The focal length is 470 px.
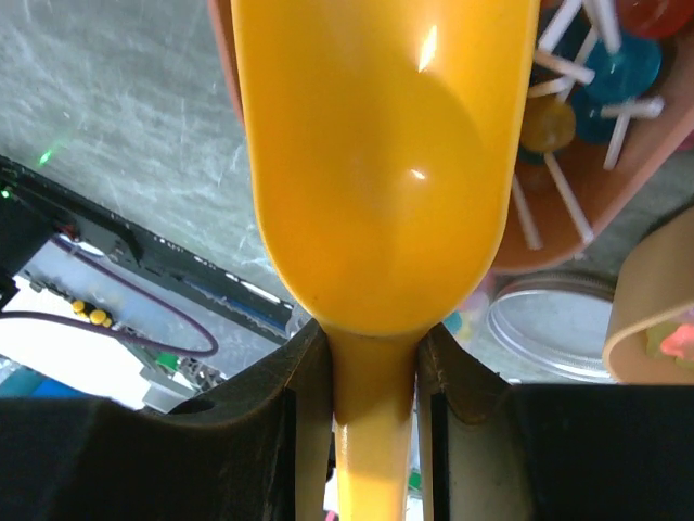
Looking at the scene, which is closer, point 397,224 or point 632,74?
point 632,74

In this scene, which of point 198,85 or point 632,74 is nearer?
point 632,74

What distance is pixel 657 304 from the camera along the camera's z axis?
12.4 cm

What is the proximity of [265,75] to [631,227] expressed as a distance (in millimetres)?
133

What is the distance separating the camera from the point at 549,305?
8.68 inches

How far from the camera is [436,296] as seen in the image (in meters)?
0.117

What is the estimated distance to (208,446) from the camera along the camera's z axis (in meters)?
0.049

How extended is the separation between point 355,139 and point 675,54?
0.072 meters

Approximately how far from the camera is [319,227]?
0.403 feet

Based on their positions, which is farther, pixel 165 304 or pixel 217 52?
pixel 165 304

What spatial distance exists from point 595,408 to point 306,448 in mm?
73

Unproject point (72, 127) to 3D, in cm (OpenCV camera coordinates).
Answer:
(-16.2, -7.9, 29.6)

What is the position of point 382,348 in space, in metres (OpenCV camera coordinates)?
(0.009, 0.022, 0.120)

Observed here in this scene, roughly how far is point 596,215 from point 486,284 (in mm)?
125

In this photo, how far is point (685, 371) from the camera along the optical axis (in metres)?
0.168

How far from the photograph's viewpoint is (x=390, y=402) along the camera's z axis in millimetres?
131

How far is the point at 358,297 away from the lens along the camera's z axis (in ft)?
0.394

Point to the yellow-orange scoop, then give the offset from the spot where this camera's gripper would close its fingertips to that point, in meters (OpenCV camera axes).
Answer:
(385,163), offset (-0.001, -0.043, -0.029)
